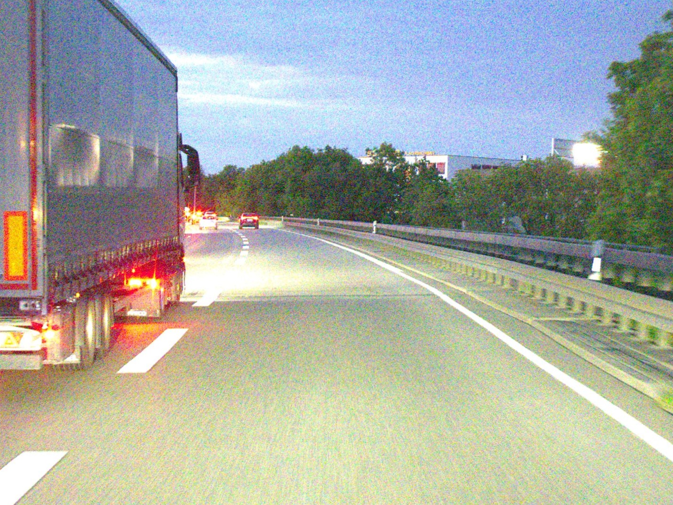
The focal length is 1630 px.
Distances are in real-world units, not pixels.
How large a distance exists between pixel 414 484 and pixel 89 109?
687 centimetres

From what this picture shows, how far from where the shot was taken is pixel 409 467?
10.3 meters

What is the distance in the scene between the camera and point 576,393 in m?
14.6

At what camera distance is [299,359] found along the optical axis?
1785cm

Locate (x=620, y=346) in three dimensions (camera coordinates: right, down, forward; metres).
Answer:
(3.27, 1.08, 18.66)

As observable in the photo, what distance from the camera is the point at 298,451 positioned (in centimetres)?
1086

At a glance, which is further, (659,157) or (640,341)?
(659,157)

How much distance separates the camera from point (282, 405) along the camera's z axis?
13.5 meters

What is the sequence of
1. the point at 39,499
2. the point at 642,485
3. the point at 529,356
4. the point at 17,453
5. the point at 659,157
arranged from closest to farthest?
the point at 39,499, the point at 642,485, the point at 17,453, the point at 529,356, the point at 659,157

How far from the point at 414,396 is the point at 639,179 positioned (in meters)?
24.3

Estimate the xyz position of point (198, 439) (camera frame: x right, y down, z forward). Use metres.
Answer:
(-0.97, 1.31, 11.48)

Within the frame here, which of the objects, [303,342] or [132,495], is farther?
[303,342]

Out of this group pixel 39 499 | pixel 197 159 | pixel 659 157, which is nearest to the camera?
pixel 39 499

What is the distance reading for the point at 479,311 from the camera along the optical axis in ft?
86.6

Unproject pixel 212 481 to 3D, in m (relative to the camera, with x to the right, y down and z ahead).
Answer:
(-0.74, 1.34, 9.65)

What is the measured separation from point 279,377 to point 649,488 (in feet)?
22.4

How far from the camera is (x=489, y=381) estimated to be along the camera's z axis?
15636 mm

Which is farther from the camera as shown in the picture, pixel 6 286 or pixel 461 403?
pixel 461 403

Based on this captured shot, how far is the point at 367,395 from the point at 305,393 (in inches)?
21.9

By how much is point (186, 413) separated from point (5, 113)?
277 centimetres

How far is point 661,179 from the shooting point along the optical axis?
120 feet

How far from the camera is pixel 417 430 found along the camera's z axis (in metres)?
12.0

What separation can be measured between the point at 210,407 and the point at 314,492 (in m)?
4.24
